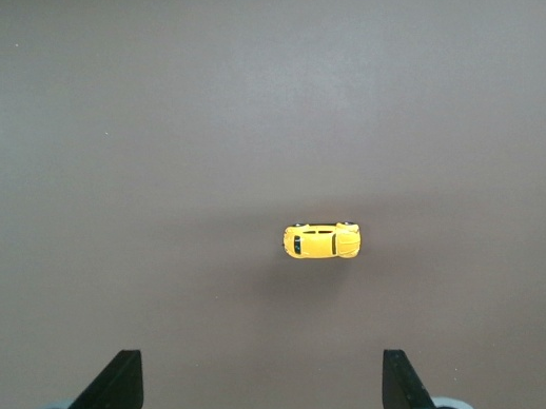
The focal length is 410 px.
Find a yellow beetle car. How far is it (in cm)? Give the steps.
Pixel: (306, 240)
Edges: (284, 240), (359, 240)
Size in the image = 359 - 284 = 75 px
True size ≈ 10.3 cm
Distance = focal length * true size / size in the image = 410 * 10.3 / 75 = 56.3 cm
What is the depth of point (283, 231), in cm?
58.5
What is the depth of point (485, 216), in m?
0.56
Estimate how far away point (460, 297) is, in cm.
58.3
